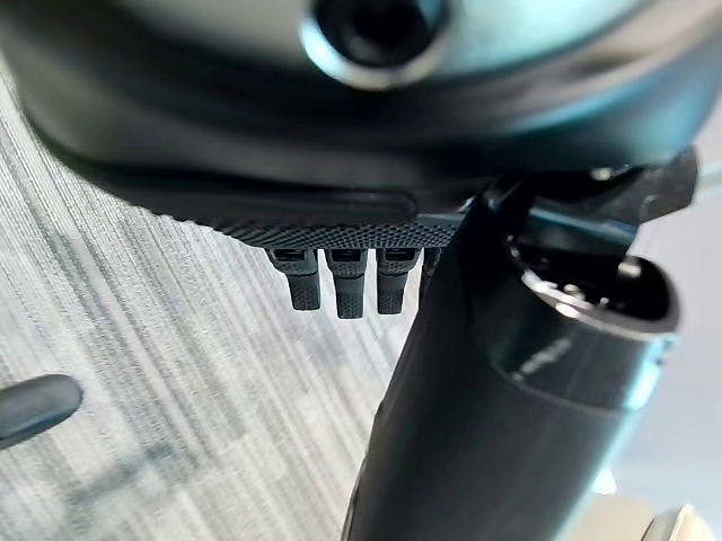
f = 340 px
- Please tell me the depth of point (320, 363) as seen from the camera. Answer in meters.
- 0.726 meters
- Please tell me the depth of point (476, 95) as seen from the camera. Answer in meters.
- 0.046 meters
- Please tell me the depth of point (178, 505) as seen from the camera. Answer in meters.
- 0.561 meters
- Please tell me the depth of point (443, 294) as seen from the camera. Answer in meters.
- 0.069 meters
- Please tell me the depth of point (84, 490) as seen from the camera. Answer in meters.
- 0.492 meters
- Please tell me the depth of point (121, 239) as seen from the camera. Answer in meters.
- 0.542 meters
